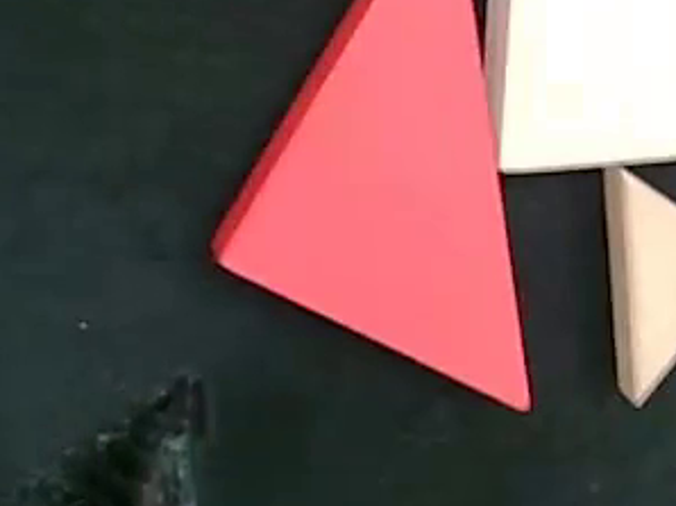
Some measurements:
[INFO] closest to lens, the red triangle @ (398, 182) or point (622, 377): The red triangle @ (398, 182)
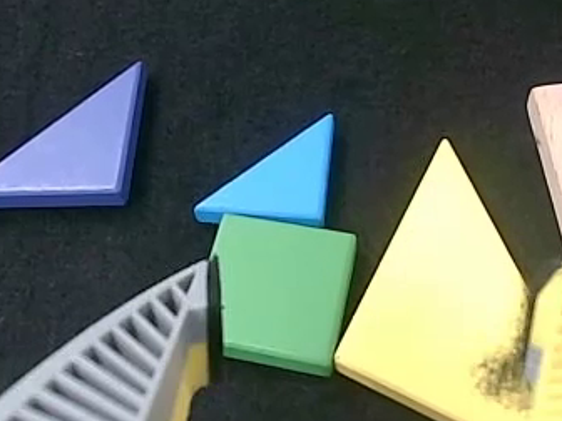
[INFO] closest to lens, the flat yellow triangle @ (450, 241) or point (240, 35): The flat yellow triangle @ (450, 241)
